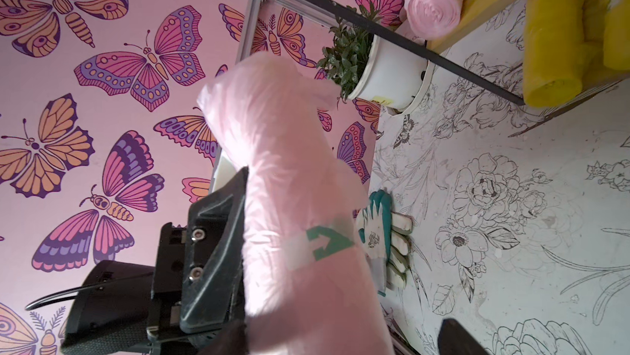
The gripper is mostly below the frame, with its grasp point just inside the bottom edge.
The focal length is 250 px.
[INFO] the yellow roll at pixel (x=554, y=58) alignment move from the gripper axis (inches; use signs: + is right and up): (8.5, 3.3)
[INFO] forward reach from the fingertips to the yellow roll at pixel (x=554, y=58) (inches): 8.9
